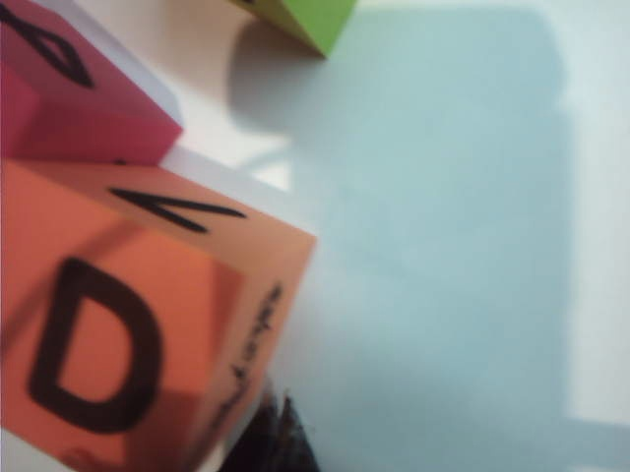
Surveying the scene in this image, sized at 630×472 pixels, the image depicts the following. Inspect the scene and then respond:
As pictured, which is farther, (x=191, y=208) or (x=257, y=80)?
(x=257, y=80)

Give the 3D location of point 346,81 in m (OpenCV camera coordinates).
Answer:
(0.007, -0.040, 0.116)

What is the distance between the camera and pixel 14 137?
81 mm

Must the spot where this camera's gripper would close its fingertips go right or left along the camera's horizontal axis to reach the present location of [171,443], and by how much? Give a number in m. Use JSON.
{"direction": "left", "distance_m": 0.018}

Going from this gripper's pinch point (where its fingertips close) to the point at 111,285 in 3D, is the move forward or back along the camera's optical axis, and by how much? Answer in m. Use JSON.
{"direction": "back", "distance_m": 0.017}

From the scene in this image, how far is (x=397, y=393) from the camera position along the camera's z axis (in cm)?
12.4

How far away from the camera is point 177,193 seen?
0.108 m

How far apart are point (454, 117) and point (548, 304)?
0.172 ft

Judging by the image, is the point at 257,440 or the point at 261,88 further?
the point at 261,88

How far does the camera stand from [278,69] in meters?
0.119

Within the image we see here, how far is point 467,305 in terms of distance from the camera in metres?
0.117

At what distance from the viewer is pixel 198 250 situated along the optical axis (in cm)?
7.5

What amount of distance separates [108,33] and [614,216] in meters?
0.142

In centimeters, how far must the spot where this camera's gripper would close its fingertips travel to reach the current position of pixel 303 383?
3.4

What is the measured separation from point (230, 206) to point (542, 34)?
8.6cm

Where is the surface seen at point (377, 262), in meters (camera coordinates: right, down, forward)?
(0.015, 0.007, 0.120)

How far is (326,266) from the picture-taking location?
0.124m

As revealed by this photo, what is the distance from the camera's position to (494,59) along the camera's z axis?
0.108 meters

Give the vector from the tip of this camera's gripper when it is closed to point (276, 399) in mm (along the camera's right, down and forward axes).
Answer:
(-4, 11, 36)

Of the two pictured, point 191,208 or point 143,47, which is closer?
point 191,208

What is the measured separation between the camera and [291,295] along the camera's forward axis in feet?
0.395

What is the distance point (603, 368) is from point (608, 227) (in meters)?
0.035

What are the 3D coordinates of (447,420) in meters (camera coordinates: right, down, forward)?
(0.034, 0.050, 0.121)

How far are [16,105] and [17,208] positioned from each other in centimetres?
1.9

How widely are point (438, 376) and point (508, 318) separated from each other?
2.4 cm
